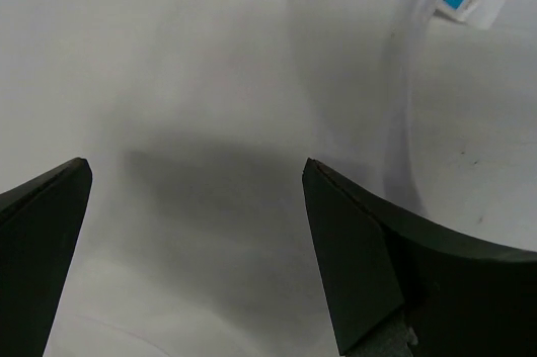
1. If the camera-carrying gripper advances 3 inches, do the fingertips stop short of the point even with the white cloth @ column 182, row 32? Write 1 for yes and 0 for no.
0
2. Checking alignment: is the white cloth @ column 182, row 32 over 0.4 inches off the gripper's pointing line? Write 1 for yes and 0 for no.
1
